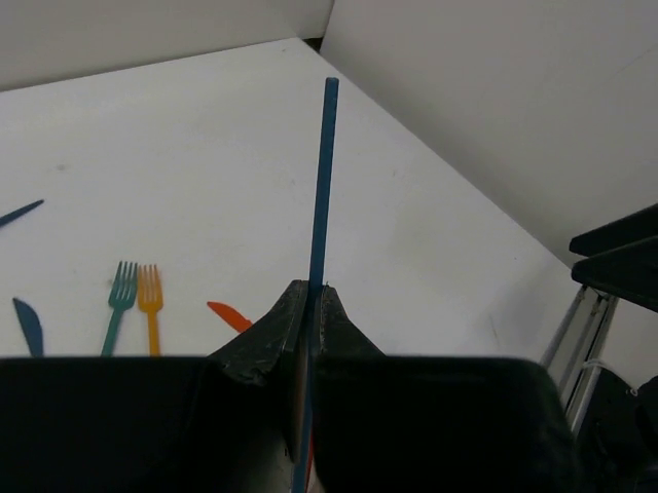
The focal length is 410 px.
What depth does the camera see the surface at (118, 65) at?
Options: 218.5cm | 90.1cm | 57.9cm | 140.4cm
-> 57.9cm
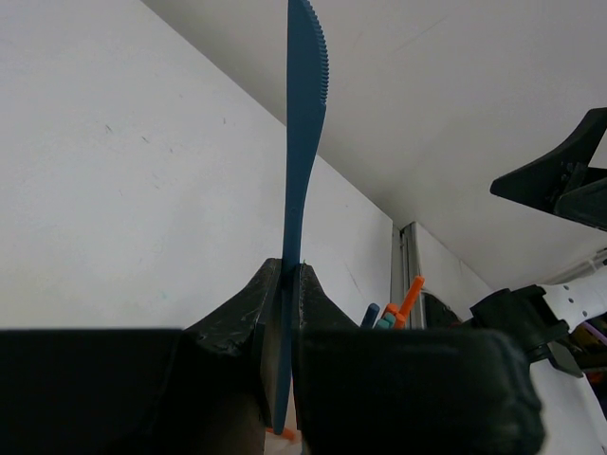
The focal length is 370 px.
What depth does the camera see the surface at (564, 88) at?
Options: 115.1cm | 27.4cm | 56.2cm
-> 56.2cm
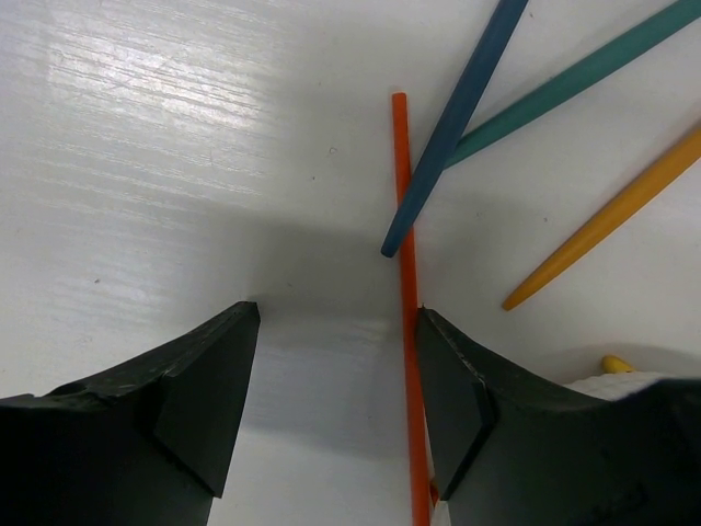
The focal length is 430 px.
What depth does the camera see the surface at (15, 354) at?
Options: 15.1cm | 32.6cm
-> 15.1cm
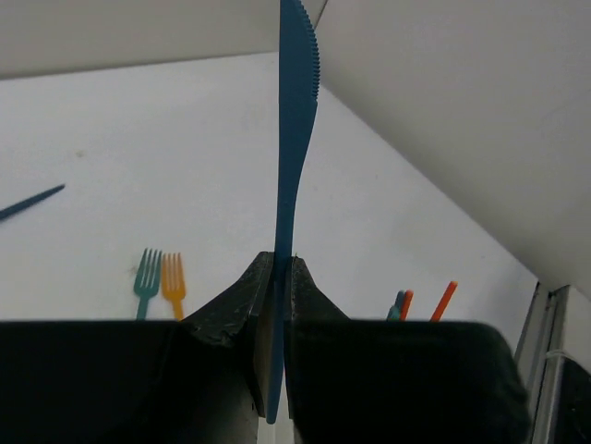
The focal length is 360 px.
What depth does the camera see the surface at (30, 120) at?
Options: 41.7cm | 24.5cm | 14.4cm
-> 41.7cm
